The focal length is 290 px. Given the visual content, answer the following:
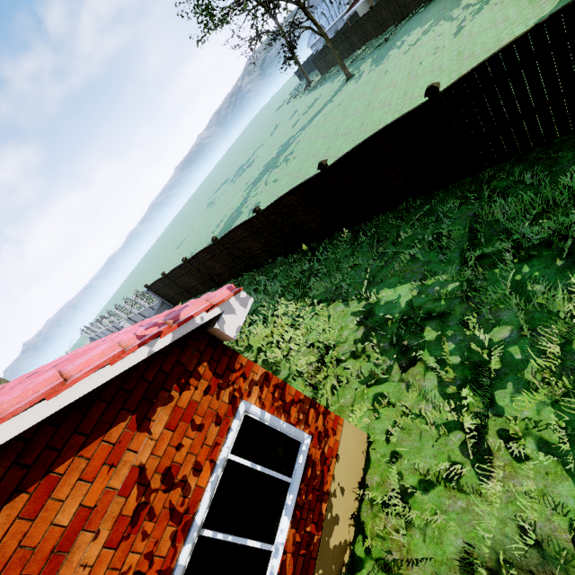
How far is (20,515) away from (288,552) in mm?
3062

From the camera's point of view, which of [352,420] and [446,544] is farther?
[352,420]

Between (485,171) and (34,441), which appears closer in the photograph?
(34,441)

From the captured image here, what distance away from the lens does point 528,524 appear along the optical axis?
333cm

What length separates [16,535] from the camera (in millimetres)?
2205

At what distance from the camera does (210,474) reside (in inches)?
129

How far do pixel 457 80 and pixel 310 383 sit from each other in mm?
7379

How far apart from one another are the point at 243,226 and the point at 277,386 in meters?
8.94

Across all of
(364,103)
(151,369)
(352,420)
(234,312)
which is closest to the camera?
(151,369)

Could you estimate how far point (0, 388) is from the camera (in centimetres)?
559

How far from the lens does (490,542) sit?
3500 mm

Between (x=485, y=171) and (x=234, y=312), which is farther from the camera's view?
(x=485, y=171)

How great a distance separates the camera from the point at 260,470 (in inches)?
146

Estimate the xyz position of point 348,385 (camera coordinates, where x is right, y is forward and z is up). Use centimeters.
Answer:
(133, 632, -216)

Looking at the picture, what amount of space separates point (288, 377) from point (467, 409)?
438 cm

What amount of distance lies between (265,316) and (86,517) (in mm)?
8402

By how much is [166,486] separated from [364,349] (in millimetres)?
4769

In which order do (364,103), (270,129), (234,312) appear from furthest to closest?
1. (270,129)
2. (364,103)
3. (234,312)

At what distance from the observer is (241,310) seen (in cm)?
368

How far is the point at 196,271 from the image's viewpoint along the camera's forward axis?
16375 millimetres

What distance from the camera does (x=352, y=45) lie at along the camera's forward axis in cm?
3359

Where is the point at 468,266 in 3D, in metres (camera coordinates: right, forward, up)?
(3.78, 6.01, 0.44)

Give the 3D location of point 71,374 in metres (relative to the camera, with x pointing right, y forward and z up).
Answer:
(-1.87, 2.48, -0.75)
